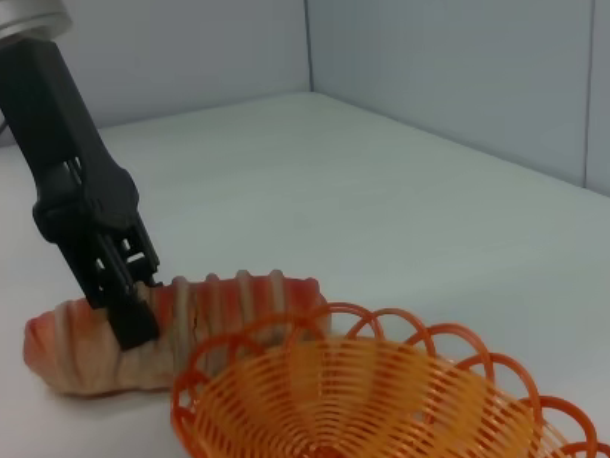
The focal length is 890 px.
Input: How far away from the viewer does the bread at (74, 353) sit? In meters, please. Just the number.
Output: 0.422
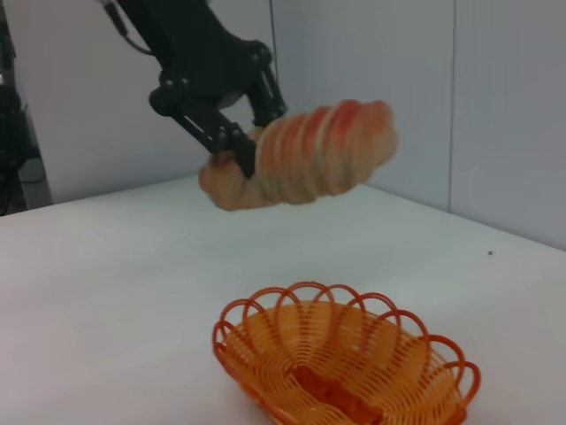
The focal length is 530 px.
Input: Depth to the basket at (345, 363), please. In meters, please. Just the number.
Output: 0.367
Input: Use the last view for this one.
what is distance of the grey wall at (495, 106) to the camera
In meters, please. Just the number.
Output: 0.580
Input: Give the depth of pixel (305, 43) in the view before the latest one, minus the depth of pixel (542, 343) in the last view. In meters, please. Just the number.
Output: 0.606
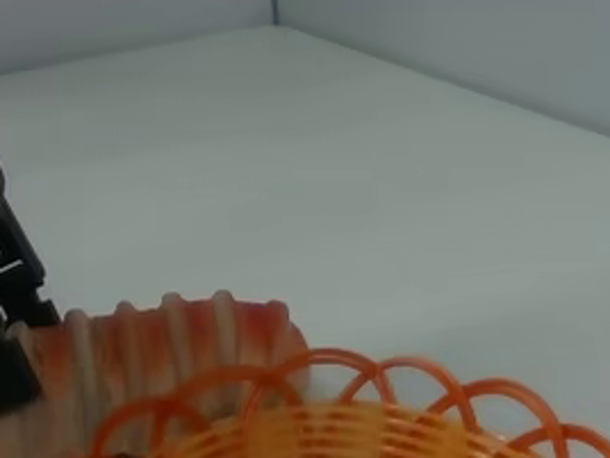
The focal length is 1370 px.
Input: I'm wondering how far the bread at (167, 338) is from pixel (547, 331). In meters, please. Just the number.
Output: 0.154
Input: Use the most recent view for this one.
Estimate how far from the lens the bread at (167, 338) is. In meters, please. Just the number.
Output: 0.436
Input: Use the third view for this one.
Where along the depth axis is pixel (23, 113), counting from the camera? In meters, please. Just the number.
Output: 0.839
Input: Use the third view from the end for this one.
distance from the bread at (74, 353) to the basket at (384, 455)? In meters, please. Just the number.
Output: 0.153
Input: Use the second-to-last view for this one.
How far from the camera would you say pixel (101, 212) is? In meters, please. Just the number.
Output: 0.792
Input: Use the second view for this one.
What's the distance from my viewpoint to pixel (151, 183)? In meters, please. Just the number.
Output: 0.926
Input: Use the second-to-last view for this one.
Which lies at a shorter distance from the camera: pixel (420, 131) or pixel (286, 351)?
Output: pixel (286, 351)
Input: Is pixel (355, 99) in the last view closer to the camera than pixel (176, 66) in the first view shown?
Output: Yes
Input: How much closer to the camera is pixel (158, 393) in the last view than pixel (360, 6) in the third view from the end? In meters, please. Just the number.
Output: 0.465
